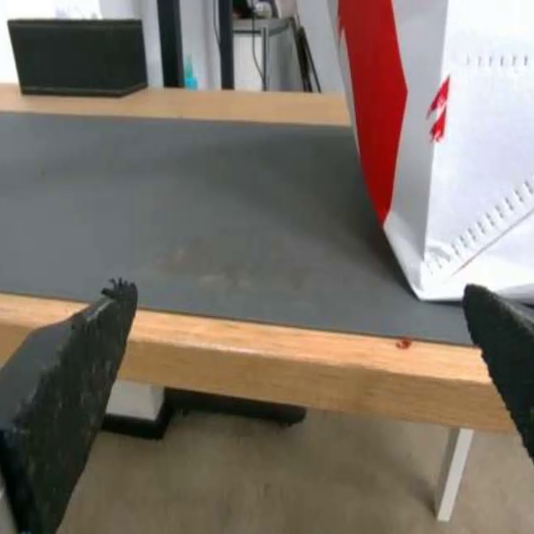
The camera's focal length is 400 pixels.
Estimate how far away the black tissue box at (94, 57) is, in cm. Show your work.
Actual span: about 23.1 cm
Opposite edges: (14, 57), (144, 57)
Apparent span = 144 - 14 = 130 px
Distance from the camera = focal length * actual span / apparent span = 400 * 23.1 / 130 = 71.1 cm
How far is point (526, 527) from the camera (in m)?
1.007
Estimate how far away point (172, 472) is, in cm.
113.1
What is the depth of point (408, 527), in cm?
100.5
